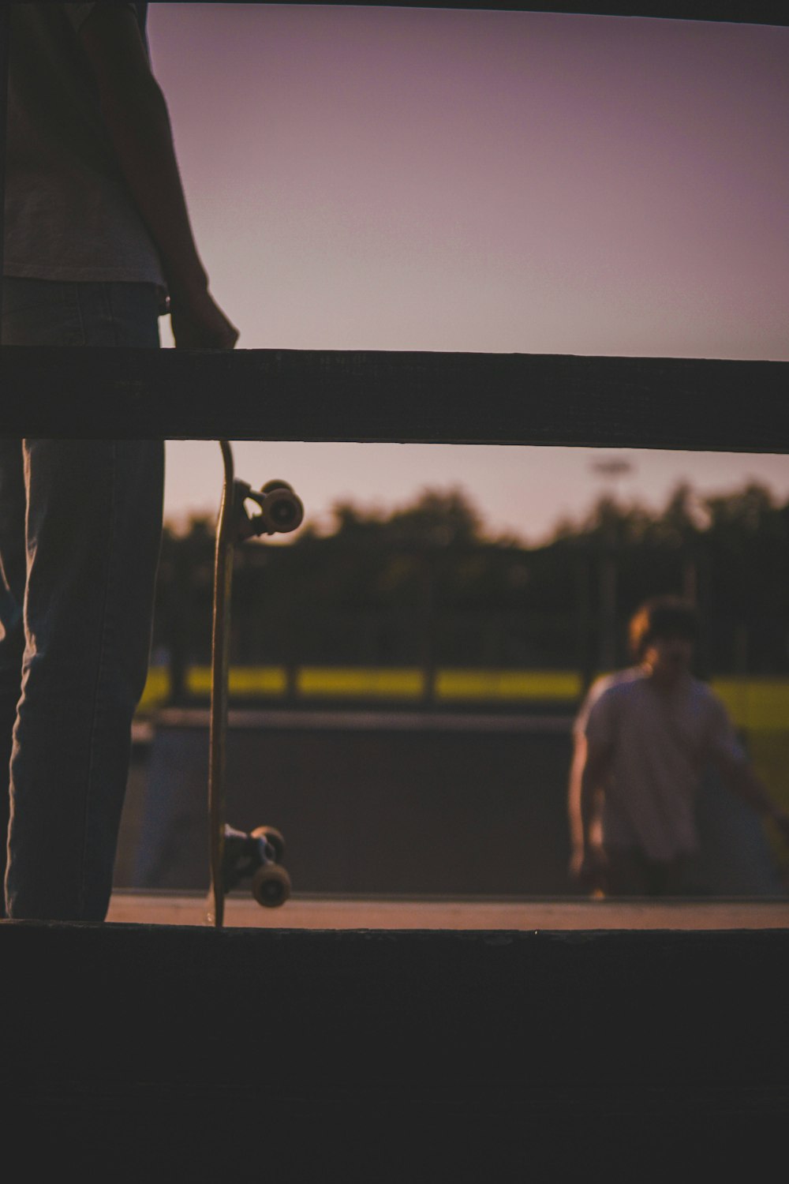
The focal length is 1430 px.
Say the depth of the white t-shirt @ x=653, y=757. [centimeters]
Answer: around 409.5 cm
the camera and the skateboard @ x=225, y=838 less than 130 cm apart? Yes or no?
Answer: no
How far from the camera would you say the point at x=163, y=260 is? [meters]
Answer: around 2.263 m
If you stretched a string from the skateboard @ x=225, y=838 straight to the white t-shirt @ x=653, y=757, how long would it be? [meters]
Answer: around 2.036 m
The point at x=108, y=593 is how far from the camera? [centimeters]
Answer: around 216.9 cm
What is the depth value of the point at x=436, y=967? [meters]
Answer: around 1.964 m
